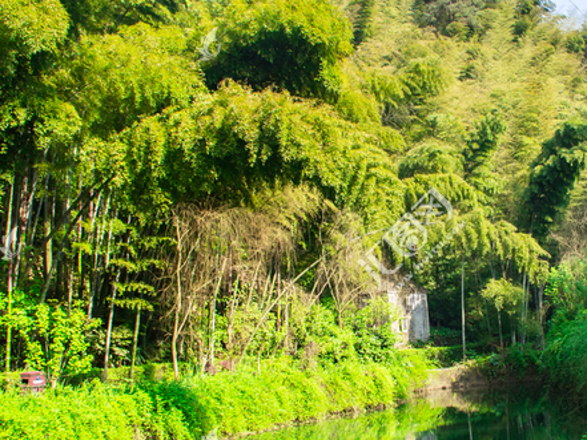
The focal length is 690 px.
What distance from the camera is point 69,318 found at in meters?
9.74

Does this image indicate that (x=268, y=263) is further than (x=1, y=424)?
Yes

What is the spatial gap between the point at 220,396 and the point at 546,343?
9289 millimetres

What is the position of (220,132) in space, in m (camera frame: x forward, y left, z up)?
(8.72, 0.85, 1.06)

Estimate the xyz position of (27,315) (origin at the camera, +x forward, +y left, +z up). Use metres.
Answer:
(9.70, 3.39, -1.26)

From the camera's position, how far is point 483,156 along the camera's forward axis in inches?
692

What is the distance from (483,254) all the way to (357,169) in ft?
25.8

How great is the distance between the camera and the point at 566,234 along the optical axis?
1838cm

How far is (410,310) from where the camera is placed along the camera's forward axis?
68.1ft

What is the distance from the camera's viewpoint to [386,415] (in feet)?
41.4

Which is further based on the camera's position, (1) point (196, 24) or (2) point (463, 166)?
(2) point (463, 166)

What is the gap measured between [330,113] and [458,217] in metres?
7.19

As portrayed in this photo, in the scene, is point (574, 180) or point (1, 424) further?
point (574, 180)

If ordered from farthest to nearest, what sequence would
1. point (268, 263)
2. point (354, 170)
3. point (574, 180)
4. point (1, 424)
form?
point (574, 180) > point (268, 263) > point (354, 170) > point (1, 424)

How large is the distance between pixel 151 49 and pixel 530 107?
14073 mm

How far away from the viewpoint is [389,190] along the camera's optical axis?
10.2 meters

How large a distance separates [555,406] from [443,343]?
715 cm

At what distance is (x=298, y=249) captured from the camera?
1257 centimetres

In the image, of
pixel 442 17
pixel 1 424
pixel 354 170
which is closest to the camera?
pixel 1 424

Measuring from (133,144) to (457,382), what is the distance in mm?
11102

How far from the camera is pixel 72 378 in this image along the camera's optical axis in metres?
10.7

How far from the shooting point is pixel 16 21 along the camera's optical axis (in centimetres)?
738

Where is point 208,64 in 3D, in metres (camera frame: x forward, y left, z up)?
(10.41, 1.18, 2.24)
